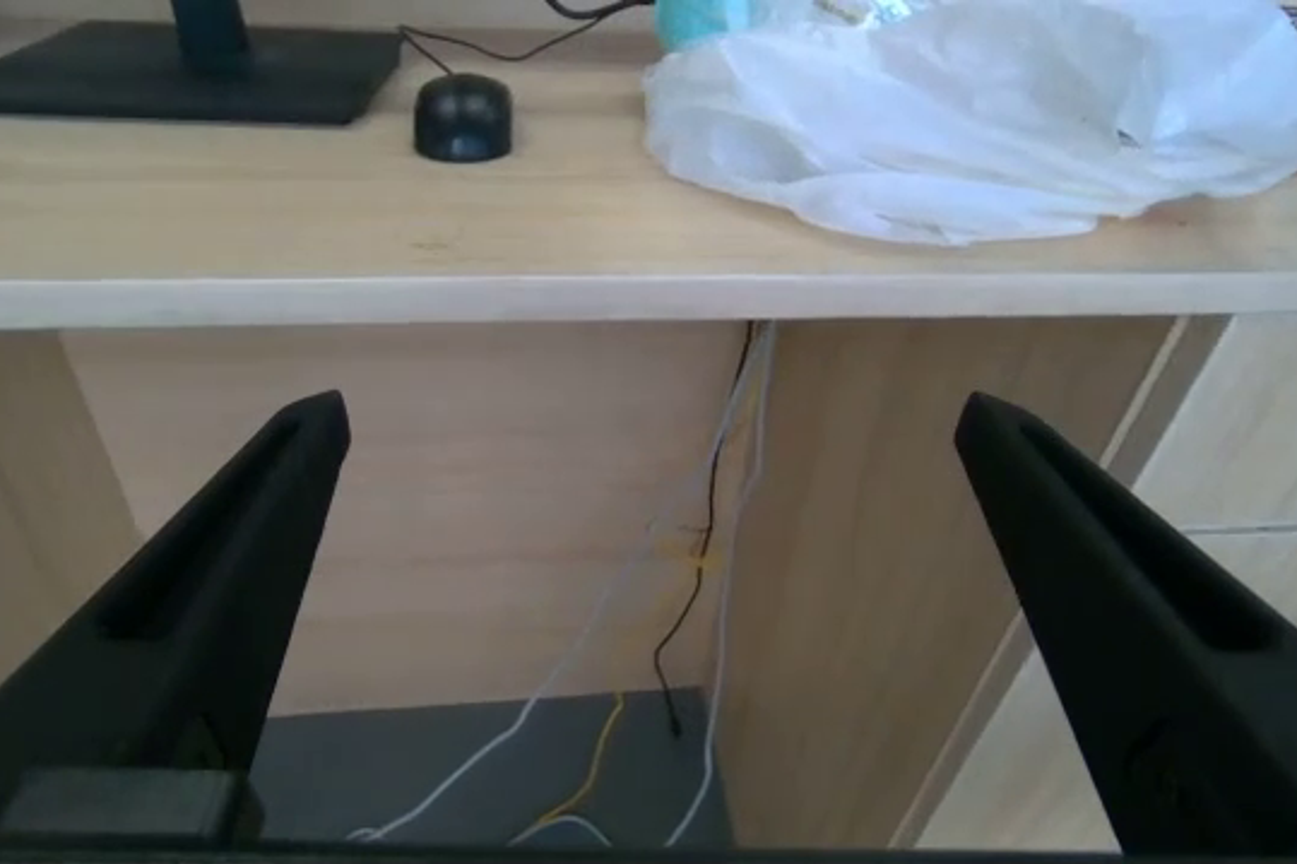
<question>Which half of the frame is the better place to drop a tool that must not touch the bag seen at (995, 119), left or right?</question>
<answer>left</answer>
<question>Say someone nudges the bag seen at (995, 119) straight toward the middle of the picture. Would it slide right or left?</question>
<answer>left</answer>
